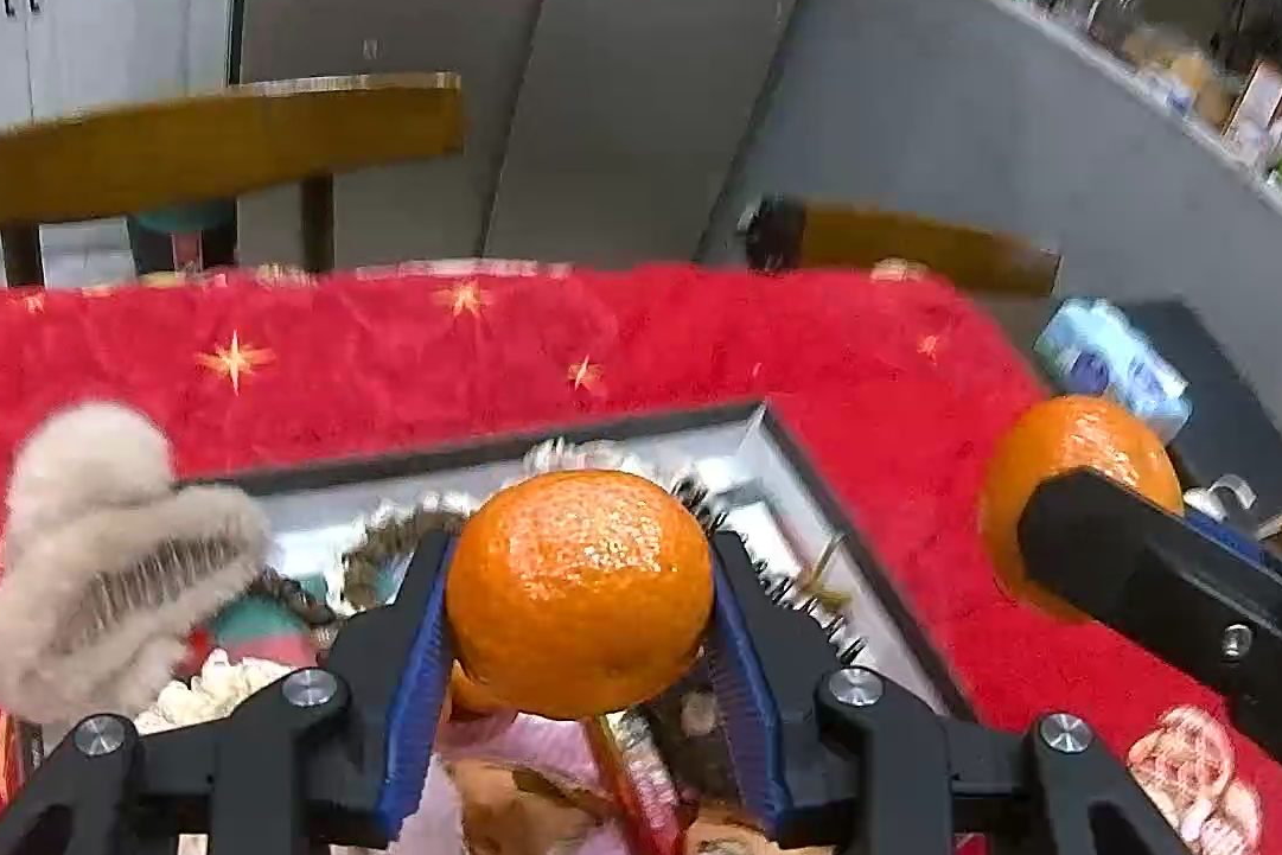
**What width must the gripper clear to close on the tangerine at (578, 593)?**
3.7 centimeters

